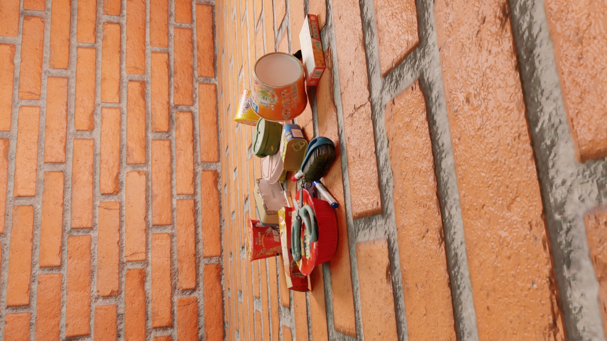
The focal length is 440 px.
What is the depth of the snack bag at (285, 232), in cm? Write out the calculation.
Edges: (286, 206), (298, 291)
Physical span across the line of sight ≈ 21.8 cm
Apparent span = √((298 - 286)² + (291 - 206)²) = 86 px
Depth = focal length × physical span / apparent span = 440 × 21.8 / 86 = 111.5 cm
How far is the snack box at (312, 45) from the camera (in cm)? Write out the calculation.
Edges: (306, 15), (317, 83)
Physical span across the line of sight ≈ 16.7 cm
Apparent span = √((317 - 306)² + (83 - 15)²) = 69 px
Depth = focal length × physical span / apparent span = 440 × 16.7 / 69 = 106.5 cm
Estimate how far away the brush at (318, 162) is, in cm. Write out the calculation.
Edges: (326, 137), (310, 182)
Physical span across the line of sight ≈ 10.7 cm
Apparent span = √((326 - 310)² + (182 - 137)²) = 48 px
Depth = focal length × physical span / apparent span = 440 × 10.7 / 48 = 98.1 cm
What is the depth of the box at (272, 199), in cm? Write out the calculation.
Edges: (264, 178), (273, 226)
Physical span across the line of sight ≈ 14.9 cm
Apparent span = √((273 - 264)² + (226 - 178)²) = 49 px
Depth = focal length × physical span / apparent span = 440 × 14.9 / 49 = 133.8 cm
